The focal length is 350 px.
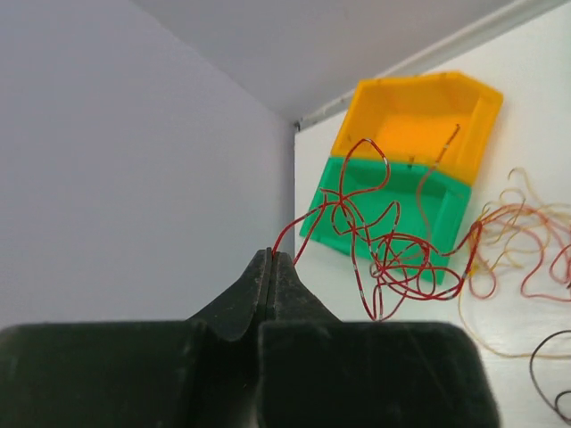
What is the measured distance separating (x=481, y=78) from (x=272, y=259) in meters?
0.473

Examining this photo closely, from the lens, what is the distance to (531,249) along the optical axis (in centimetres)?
36.5

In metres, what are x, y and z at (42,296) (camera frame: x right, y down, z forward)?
(-0.223, 0.070, 0.314)

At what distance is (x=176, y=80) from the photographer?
1.656 ft

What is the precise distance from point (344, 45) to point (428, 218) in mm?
302

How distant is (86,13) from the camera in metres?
0.420

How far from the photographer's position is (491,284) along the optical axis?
37.8 cm

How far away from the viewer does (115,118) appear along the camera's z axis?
0.415 metres

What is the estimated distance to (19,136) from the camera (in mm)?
332

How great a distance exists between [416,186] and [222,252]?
0.896 ft

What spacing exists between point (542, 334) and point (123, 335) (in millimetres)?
415

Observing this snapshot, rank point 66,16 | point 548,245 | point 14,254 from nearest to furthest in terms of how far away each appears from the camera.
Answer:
1. point 14,254
2. point 548,245
3. point 66,16

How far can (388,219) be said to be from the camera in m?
0.483

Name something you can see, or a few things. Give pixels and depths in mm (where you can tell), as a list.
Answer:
- red cable (393, 259)
- green bin (451, 209): 394 mm

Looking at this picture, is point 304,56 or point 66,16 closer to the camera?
point 66,16

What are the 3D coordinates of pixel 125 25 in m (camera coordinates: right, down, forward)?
(-0.217, -0.258, 0.460)

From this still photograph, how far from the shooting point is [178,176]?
46.5 centimetres

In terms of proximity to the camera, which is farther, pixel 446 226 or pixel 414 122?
pixel 414 122
